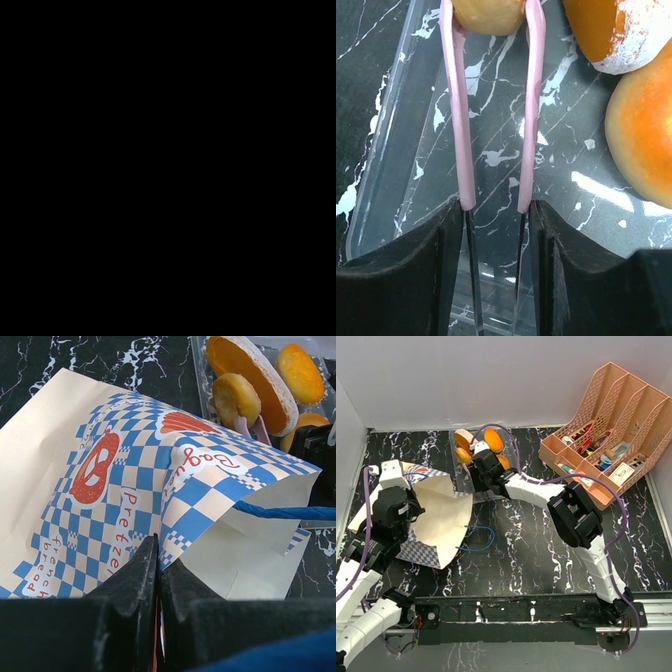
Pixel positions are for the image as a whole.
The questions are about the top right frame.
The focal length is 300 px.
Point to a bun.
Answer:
(489, 10)

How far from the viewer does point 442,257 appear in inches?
3.82

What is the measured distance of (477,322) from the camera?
17.9cm

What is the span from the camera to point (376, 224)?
0.188 meters

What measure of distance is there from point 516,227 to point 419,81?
0.105 metres

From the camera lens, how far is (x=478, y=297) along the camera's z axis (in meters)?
0.179

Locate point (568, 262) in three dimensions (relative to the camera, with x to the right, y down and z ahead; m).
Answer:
(0.015, 0.022, 0.069)

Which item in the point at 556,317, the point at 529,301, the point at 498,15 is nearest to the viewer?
the point at 556,317

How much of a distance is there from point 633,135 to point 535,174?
0.194 feet

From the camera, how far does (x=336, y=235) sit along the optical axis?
192 millimetres

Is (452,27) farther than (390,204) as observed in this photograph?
No

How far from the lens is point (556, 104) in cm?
17.4

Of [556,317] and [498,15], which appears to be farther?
[498,15]

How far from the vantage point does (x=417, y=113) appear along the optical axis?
7.30 inches

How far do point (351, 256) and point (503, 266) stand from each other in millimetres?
95

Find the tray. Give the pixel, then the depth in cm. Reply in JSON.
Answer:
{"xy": [420, 105], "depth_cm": 18.5}

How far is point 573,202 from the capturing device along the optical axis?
0.172m

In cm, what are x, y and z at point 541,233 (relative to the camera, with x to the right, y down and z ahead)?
(1.2, 2.1, 9.8)

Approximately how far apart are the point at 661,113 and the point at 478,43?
0.109 m
